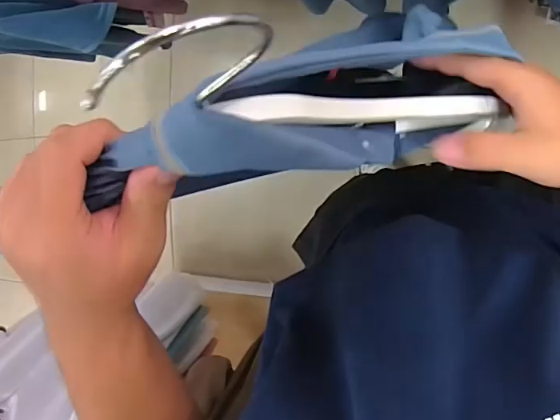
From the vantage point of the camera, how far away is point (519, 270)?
31.9cm

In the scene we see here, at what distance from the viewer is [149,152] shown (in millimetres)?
193

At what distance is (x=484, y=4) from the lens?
114.8cm

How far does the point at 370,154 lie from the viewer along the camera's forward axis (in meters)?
0.259

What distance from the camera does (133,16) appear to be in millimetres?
999

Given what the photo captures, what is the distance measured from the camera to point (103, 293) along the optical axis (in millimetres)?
232

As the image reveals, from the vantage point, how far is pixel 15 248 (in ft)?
0.663
